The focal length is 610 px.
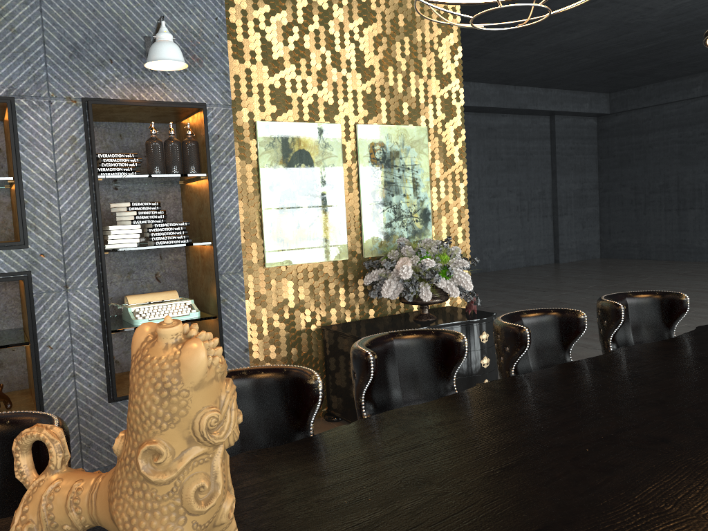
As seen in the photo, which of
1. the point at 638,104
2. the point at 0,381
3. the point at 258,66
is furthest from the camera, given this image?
the point at 638,104

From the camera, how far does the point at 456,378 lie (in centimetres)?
470

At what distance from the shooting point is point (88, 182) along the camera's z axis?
12.0 feet

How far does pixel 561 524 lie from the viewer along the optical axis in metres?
1.28

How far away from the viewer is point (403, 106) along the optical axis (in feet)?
17.0

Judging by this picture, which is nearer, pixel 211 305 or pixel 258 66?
pixel 211 305

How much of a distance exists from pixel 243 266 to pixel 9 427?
257 centimetres

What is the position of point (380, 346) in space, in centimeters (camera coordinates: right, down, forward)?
(11, 35, 245)

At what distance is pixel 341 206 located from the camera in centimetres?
485

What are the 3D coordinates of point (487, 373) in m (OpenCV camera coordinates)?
(1.04, 0.89, 4.79)

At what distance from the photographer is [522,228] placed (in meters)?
15.5

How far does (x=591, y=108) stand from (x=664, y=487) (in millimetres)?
15788

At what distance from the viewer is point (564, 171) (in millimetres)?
15949

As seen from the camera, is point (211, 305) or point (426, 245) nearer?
point (211, 305)

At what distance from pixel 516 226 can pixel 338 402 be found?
38.2 feet

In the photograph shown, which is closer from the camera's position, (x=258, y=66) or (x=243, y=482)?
(x=243, y=482)

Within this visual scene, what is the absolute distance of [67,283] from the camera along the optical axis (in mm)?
3629

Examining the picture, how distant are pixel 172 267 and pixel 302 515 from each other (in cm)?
342

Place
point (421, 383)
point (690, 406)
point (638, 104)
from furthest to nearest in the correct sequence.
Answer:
point (638, 104), point (421, 383), point (690, 406)

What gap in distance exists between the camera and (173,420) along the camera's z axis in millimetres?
967

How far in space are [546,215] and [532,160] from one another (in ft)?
4.89

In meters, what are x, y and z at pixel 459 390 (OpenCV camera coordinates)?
(0.81, 1.01, 4.71)

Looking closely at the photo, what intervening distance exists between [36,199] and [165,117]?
1.08 m
